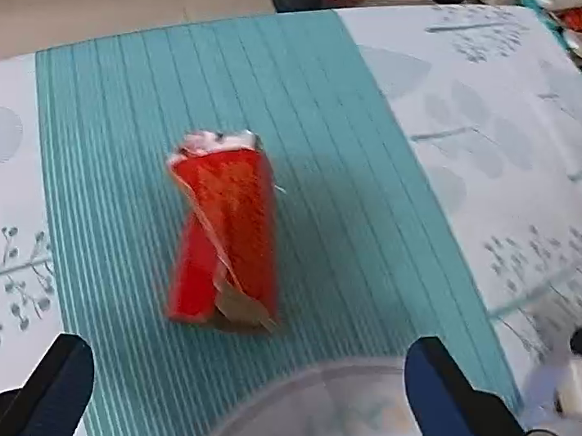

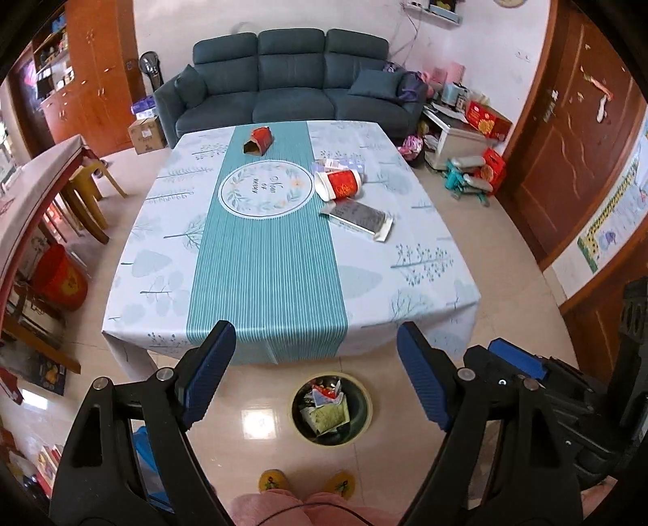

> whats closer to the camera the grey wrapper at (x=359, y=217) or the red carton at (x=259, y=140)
the grey wrapper
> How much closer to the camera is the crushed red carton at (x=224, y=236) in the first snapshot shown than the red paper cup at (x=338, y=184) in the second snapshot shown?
240 mm
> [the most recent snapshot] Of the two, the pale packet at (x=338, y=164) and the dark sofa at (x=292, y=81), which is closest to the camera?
the pale packet
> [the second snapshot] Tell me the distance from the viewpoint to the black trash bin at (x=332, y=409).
710 mm
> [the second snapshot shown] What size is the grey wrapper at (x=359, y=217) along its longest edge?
125 mm
